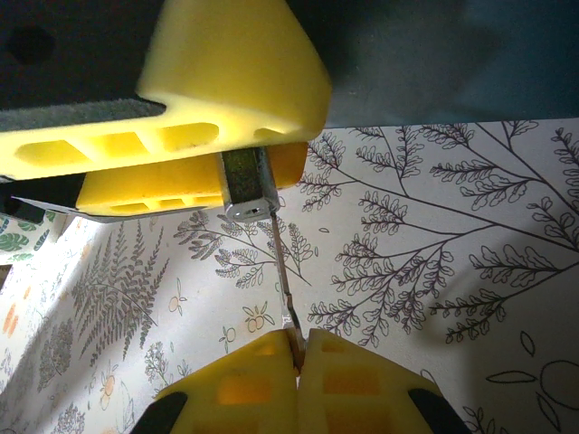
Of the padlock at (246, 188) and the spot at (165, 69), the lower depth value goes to the spot at (165, 69).
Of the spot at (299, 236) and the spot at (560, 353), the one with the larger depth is the spot at (299, 236).
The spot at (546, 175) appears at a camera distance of 8.4 cm.
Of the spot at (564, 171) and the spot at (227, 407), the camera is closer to the spot at (227, 407).
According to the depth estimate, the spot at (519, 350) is 7.6 cm from the camera.
